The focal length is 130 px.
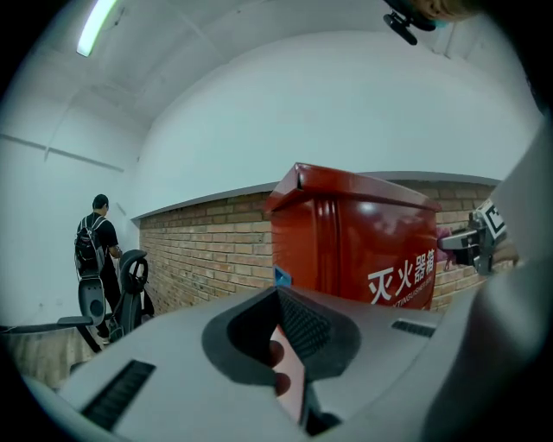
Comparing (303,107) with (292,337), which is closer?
(292,337)

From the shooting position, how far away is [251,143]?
1.841ft

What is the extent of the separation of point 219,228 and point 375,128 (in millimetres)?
937

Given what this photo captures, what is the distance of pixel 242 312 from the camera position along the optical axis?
0.067 m

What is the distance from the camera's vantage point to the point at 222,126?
2.121 feet

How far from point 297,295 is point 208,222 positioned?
0.858 metres

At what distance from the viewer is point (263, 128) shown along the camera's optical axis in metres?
0.546

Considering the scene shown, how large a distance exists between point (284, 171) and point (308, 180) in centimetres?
42.0

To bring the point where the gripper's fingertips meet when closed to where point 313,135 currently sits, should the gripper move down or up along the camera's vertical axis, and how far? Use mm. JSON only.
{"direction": "up", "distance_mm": 401}

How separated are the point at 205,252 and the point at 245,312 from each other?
34.51 inches

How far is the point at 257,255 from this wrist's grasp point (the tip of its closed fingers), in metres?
0.577

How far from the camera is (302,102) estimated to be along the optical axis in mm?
486

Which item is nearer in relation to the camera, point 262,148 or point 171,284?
point 262,148

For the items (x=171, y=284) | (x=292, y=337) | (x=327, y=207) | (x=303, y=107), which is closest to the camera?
(x=292, y=337)

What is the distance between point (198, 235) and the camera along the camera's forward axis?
0.838 metres

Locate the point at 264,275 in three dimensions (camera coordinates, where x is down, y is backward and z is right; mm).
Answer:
(281, -640, -59)

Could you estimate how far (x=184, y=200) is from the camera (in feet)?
2.313

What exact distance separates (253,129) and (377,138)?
21.67 inches

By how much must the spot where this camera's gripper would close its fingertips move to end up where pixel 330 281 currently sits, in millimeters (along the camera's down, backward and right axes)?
(5, -3, 44)

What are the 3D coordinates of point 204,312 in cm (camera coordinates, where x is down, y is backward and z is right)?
(5.4, -6.2, -4.2)

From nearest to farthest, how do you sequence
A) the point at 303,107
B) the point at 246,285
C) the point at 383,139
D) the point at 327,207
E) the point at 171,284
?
the point at 327,207 < the point at 383,139 < the point at 303,107 < the point at 246,285 < the point at 171,284

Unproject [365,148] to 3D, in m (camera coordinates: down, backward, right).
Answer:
(-0.271, -0.393, 0.334)

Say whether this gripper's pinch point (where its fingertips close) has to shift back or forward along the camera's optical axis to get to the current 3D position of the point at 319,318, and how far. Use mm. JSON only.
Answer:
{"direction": "back", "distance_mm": 51}

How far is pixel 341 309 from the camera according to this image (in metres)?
0.065

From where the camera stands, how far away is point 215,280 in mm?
750

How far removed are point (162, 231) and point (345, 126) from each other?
1.598m
